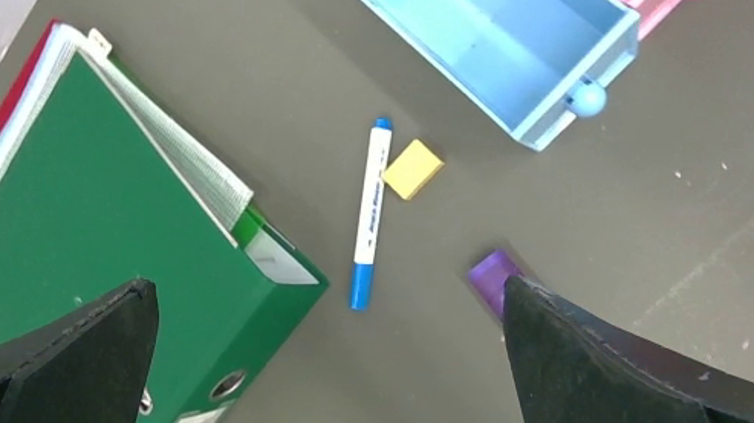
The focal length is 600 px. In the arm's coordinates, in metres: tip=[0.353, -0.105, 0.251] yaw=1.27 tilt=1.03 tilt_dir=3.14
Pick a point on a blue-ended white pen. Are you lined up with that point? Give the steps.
Blue-ended white pen: at (381, 132)
Spot straight below the gripper: (501, 278)
Offset right in the picture ≈ -0.070 m
Offset up in the picture ≈ 0.093 m
Picture right, in the arm's axes = (cos(yaw), sin(yaw)) = (cos(1.27), sin(1.27)) = (0.296, 0.955)
Picture up, in the arm's axes = (-sin(yaw), cos(yaw)) = (-0.955, 0.296)
Move = offset right * picture right + offset up * picture up = -0.070 * (0.296, 0.955) + 0.093 * (-0.955, 0.296) = (-0.110, -0.039) m
Target = tip + move = (0.353, -0.105) + (-0.110, -0.039) = (0.243, -0.144) m
Distance to move = sqrt((-0.110)^2 + (-0.039)^2) = 0.117 m
Lined up (within 0.02 m)? 0.117 >= 0.02, so no
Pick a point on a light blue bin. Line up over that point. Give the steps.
Light blue bin: at (520, 31)
Spot straight below the gripper: (501, 278)
Offset right in the picture ≈ 0.017 m
Offset up in the picture ≈ 0.145 m
Picture right, in the arm's axes = (cos(yaw), sin(yaw)) = (cos(1.27), sin(1.27)) = (0.296, 0.955)
Picture up, in the arm's axes = (-sin(yaw), cos(yaw)) = (-0.955, 0.296)
Move = offset right * picture right + offset up * picture up = 0.017 * (0.296, 0.955) + 0.145 * (-0.955, 0.296) = (-0.133, 0.059) m
Target = tip + move = (0.353, -0.105) + (-0.133, 0.059) = (0.220, -0.046) m
Distance to move = sqrt((-0.133)^2 + 0.059^2) = 0.145 m
Lined up before the move (within 0.02 m)? 0.145 >= 0.02, so no
